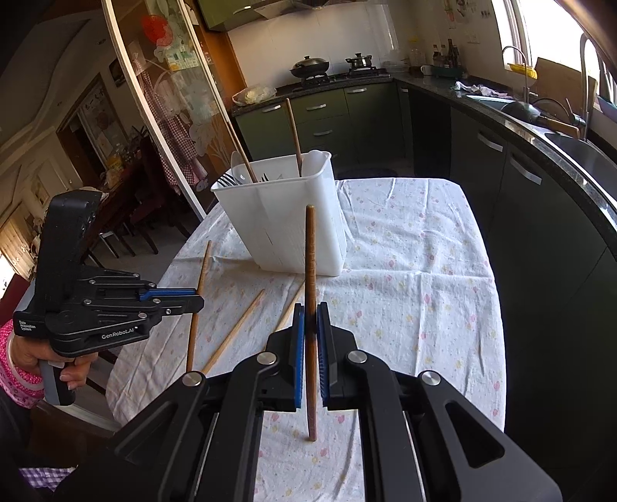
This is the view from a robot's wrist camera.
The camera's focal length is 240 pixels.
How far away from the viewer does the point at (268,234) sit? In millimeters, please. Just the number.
295
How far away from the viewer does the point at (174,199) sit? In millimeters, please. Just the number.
1623
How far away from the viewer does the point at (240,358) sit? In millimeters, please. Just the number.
273
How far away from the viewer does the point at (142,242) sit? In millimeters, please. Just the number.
2188
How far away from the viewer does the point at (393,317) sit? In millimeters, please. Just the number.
260
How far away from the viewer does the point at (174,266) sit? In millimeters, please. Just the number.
452
